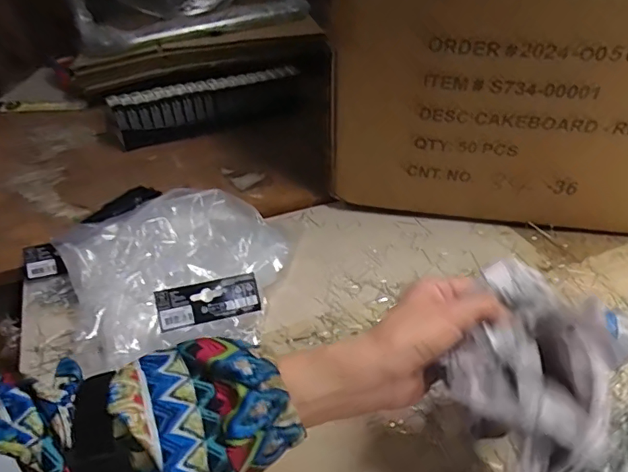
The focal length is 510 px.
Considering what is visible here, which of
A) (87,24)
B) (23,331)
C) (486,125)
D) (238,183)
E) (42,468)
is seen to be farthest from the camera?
(87,24)

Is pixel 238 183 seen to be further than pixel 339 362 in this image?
Yes

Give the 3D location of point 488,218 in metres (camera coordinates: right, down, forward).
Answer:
(0.232, -0.023, 0.673)

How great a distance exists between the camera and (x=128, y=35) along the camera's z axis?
91.9cm

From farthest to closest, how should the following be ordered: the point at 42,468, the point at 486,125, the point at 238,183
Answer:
1. the point at 238,183
2. the point at 486,125
3. the point at 42,468

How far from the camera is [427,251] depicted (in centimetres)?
64.2

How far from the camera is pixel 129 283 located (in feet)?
1.660

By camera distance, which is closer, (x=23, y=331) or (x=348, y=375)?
(x=348, y=375)

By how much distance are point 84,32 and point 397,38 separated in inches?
28.52

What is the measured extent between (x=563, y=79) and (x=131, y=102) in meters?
0.614

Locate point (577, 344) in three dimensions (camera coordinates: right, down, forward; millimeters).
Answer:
(146, 60, 280)

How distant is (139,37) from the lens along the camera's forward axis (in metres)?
0.936

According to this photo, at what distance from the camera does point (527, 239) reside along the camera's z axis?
64.8 centimetres

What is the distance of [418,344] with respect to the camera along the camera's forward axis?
328 mm

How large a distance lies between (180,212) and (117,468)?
0.324m

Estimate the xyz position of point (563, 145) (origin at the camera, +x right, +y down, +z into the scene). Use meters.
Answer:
(0.286, -0.104, 0.579)

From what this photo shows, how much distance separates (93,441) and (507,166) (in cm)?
52.4

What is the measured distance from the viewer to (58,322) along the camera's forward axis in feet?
1.746

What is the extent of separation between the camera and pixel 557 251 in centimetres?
62.5

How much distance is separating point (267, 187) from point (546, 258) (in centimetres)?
38.1

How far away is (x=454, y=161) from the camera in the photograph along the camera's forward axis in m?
0.625

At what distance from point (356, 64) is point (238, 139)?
335mm

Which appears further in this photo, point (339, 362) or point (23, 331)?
point (23, 331)
